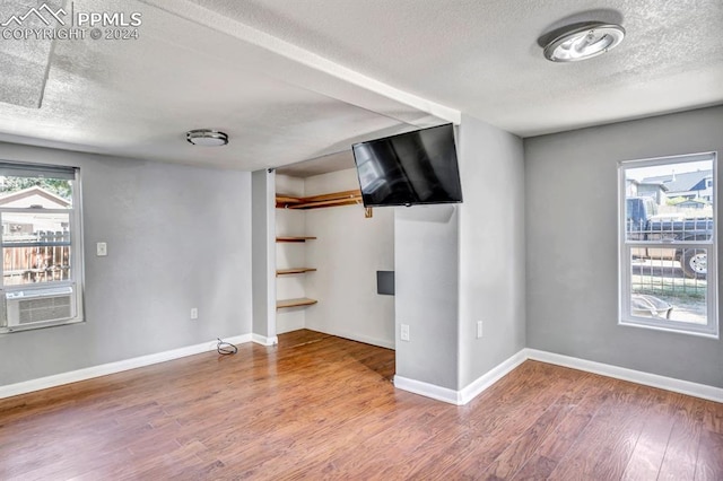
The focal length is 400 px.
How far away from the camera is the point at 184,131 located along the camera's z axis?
3146 millimetres

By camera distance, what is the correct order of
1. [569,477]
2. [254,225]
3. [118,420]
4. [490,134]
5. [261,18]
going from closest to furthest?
[261,18] < [569,477] < [118,420] < [490,134] < [254,225]

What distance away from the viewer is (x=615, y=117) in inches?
127

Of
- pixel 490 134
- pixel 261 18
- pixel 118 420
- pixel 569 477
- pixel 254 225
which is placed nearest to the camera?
pixel 261 18

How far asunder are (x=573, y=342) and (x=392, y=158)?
2.45m

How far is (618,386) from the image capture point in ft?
10.7

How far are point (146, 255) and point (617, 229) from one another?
455 centimetres

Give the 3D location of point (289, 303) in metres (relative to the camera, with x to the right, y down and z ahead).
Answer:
(-0.97, 0.85, 5.34)

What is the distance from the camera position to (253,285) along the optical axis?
502 centimetres

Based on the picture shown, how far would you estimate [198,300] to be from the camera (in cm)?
457

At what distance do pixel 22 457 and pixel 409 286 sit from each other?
9.11 ft

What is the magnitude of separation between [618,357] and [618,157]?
1723mm

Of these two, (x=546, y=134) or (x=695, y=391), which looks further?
(x=546, y=134)

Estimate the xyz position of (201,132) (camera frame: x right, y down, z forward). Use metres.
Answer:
(-1.27, -0.86, 3.13)

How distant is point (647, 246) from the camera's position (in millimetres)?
3318

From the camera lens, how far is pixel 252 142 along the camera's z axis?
3535 mm

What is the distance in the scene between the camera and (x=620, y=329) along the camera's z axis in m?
3.40

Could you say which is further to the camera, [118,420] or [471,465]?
[118,420]

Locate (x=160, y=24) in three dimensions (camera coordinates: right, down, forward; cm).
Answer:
(-76, -82, 150)

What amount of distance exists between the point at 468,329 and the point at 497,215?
106 centimetres

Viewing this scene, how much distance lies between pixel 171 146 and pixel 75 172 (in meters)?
1.05

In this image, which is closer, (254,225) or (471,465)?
(471,465)

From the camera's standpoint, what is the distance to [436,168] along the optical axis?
2.79 metres
